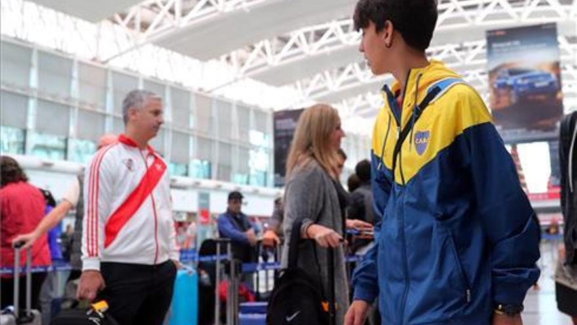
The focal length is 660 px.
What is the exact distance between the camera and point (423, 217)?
159 cm

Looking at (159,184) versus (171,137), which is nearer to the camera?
(159,184)

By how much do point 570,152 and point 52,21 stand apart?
22.8 metres

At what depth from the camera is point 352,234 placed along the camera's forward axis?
4.39 metres

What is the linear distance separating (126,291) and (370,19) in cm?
205

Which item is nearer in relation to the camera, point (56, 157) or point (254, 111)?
point (56, 157)

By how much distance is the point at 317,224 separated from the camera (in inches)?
117

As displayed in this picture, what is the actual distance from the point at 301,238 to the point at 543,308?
628 centimetres

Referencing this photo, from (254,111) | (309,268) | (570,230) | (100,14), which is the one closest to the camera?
(570,230)

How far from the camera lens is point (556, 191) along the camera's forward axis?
9.80 m

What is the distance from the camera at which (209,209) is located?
2728 centimetres

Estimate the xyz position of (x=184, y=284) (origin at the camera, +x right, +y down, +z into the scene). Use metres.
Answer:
(-1.06, 1.24, 6.70)

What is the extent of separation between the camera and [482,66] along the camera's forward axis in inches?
1414

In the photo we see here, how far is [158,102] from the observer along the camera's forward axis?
371 cm

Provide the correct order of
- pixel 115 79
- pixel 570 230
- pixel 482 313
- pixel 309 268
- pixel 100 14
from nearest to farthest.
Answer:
1. pixel 482 313
2. pixel 570 230
3. pixel 309 268
4. pixel 100 14
5. pixel 115 79

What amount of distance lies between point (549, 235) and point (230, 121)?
18131 mm

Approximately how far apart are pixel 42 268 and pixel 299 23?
19258 millimetres

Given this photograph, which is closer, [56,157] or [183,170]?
[56,157]

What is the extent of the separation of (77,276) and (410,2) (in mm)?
4250

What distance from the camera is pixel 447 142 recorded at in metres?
1.61

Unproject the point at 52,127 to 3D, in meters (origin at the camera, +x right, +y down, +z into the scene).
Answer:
(-7.97, -1.19, 22.19)

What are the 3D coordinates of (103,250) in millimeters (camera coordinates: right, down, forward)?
(-924, 438, 3283)

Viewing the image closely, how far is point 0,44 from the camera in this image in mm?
20297
